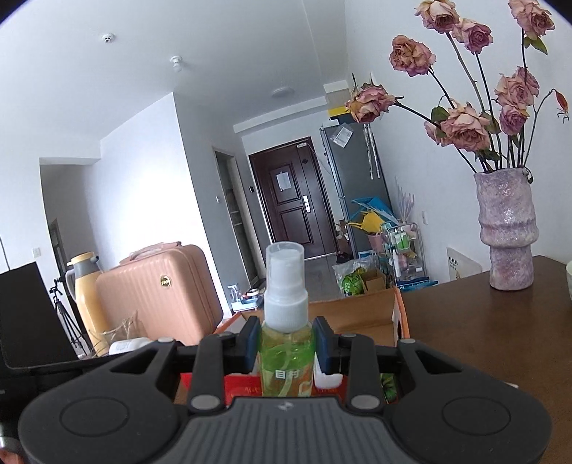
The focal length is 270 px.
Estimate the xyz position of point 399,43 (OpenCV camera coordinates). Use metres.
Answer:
(0.174, -0.300, 0.321)

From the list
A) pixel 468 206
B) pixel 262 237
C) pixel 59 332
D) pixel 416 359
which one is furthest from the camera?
pixel 262 237

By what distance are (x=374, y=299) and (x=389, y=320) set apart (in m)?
0.053

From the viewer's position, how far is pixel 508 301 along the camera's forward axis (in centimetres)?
37.2

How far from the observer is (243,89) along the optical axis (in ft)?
10.645

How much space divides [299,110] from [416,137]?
3.254m

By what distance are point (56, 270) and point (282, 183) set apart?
3817mm

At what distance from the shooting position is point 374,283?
214.1 cm

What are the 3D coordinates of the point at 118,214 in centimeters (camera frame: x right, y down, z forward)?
(-212.4, -26.8, 300.4)

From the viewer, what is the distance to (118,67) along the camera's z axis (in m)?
1.814

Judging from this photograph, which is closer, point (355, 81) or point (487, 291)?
point (487, 291)

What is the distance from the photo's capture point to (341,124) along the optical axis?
286.6 cm

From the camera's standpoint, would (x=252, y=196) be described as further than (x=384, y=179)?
Yes

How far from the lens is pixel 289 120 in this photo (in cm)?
457.5

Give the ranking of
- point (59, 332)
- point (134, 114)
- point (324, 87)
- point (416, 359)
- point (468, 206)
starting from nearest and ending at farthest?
point (416, 359)
point (59, 332)
point (468, 206)
point (134, 114)
point (324, 87)

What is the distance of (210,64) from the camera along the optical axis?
2.405m

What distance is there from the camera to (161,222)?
289.0 centimetres

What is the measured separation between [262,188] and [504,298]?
4693 millimetres

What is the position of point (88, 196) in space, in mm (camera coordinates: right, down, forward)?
(-2785, -574, 3099)

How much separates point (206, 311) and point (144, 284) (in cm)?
15.9

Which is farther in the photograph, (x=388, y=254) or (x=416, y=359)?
(x=388, y=254)

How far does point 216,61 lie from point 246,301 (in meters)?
2.666

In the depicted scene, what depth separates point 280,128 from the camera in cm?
463.5
